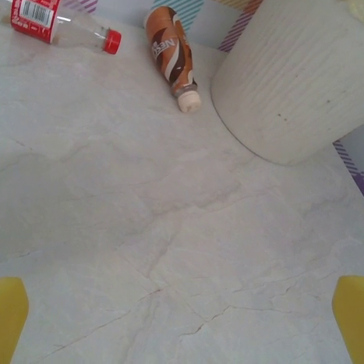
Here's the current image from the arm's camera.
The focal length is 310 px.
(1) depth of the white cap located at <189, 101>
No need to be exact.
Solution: Around 44 centimetres.
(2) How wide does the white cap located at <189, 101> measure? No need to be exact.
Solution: Around 3 centimetres.
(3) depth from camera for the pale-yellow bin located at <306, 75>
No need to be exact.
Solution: Around 37 centimetres.
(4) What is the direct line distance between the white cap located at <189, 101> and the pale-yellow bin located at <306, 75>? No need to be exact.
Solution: Around 16 centimetres.
